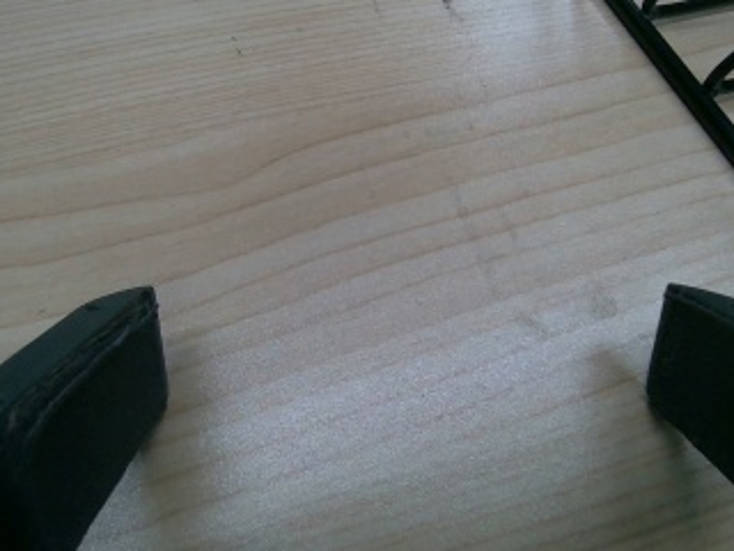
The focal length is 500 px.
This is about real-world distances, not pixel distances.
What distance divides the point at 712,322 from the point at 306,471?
7.3 cm

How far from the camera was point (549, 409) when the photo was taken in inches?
3.98

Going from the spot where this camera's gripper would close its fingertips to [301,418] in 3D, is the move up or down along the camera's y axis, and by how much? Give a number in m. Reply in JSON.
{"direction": "down", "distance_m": 0.021}

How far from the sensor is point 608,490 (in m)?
0.095

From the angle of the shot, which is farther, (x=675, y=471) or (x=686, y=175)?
(x=686, y=175)

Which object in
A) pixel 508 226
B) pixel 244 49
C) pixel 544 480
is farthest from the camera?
pixel 244 49

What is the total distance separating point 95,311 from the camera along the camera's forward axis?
75mm

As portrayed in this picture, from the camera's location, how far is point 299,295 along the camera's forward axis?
11.1cm

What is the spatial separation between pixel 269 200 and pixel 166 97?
0.150ft

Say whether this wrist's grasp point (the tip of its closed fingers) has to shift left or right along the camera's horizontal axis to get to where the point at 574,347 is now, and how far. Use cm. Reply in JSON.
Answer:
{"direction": "right", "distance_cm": 3.7}

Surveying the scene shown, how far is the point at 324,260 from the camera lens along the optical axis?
11.5 centimetres

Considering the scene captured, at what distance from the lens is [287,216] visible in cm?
11.9

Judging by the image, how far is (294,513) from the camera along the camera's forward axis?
3.65 inches

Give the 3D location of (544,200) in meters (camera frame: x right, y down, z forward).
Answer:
(0.043, -0.018, 0.122)

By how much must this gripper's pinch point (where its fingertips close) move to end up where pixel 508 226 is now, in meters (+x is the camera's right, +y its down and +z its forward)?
(0.027, -0.019, 0.005)

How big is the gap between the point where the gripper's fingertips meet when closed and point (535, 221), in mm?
40

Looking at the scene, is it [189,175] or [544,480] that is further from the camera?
[189,175]

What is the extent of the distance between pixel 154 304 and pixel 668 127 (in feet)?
0.433

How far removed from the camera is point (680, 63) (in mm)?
137

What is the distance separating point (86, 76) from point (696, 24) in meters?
0.177

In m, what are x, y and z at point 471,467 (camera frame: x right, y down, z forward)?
(0.020, 0.037, 0.096)

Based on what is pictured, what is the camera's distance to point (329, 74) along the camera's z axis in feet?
0.455

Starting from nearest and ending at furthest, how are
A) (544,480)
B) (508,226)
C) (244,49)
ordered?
(544,480) < (508,226) < (244,49)

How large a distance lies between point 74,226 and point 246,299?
0.048 m

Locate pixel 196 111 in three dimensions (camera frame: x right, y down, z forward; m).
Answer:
(-0.046, -0.044, 0.133)

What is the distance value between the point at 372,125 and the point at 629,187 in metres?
0.066
